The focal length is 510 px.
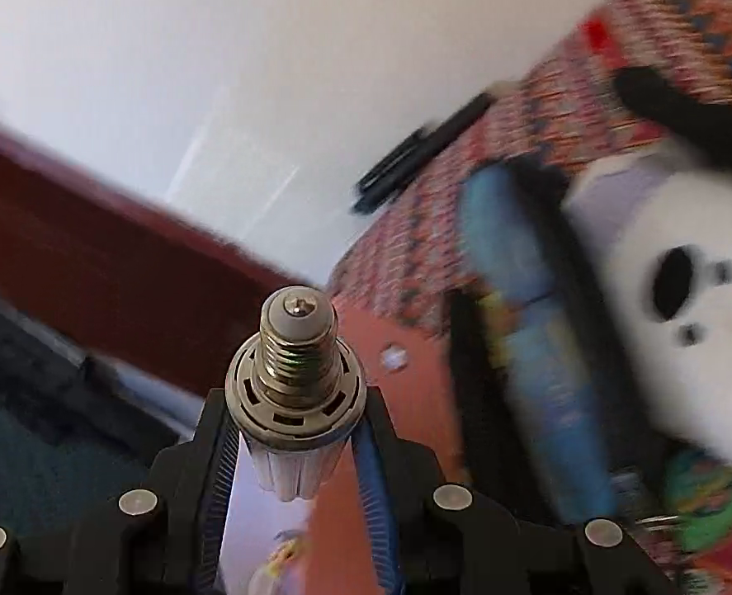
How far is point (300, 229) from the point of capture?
1044 mm

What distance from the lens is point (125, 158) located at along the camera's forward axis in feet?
3.076

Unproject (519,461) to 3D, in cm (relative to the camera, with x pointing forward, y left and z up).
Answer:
(29.0, -9.6, -10.0)

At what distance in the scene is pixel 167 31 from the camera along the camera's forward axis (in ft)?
2.258

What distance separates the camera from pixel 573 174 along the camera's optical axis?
17.53 inches

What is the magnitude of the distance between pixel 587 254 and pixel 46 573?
0.859 ft

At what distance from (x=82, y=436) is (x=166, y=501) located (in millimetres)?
2344

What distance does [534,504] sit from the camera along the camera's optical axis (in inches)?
10.77

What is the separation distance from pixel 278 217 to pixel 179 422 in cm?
142.8

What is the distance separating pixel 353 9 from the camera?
63.7 centimetres

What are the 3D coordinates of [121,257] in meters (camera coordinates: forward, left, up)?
(1.852, 0.967, 0.157)

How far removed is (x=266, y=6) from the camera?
25.41 inches

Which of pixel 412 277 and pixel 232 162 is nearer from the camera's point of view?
pixel 412 277

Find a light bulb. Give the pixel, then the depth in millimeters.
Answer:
(294,385), 101 millimeters

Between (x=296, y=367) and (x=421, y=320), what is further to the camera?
(x=421, y=320)

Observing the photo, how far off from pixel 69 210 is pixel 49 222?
0.107 metres

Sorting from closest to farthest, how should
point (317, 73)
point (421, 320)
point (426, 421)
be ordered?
point (426, 421) < point (421, 320) < point (317, 73)

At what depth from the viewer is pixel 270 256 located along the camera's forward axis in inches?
44.49
